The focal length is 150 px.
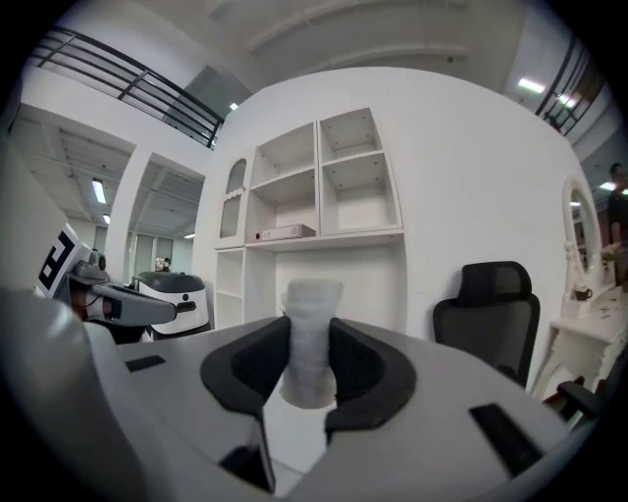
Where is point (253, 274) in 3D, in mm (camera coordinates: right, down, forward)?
(-310, 155, 760)

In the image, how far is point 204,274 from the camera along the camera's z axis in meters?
1.32

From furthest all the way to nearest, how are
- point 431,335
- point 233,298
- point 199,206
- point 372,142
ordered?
1. point 199,206
2. point 233,298
3. point 372,142
4. point 431,335

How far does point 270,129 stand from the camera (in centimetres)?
119.7

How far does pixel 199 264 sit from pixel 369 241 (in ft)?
5.55

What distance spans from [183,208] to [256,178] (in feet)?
12.05

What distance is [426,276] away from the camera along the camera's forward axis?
56.7cm

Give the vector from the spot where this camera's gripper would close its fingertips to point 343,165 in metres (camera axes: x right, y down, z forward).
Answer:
(0.147, -0.398, 0.475)

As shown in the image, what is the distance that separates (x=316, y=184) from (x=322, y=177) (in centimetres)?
3.9

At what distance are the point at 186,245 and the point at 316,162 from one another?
6091mm

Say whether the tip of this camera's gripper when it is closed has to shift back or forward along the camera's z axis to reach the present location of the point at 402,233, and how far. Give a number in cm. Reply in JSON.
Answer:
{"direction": "forward", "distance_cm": 32.8}

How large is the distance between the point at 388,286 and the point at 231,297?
94.6 cm

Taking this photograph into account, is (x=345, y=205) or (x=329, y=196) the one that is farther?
(x=345, y=205)

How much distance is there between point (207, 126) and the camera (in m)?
1.80

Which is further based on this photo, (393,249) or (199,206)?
(199,206)

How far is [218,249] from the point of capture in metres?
0.82

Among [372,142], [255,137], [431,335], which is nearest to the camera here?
[431,335]

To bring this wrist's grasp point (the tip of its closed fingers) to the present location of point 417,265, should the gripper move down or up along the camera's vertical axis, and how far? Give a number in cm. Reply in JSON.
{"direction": "down", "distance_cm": 3.8}

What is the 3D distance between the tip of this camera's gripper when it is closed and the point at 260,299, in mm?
776

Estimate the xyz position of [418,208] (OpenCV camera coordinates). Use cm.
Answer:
(52.2, -18.1, 61.7)

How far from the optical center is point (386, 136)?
28.44 inches

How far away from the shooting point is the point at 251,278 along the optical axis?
2.438 feet

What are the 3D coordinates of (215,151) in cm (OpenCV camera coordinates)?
(-140.9, -138.5, 173.4)

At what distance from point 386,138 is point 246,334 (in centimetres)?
106.9

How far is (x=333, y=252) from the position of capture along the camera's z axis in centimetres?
77.8

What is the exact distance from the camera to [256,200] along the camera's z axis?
813mm

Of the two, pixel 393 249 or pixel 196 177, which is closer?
pixel 393 249
